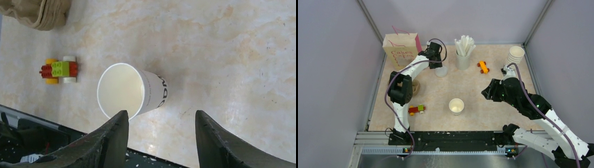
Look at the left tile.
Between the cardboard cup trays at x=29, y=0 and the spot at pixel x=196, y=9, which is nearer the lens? spot at pixel x=196, y=9
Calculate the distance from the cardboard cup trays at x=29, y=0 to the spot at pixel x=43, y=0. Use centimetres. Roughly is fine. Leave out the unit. 8
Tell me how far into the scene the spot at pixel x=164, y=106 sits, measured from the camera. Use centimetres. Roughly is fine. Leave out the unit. 43
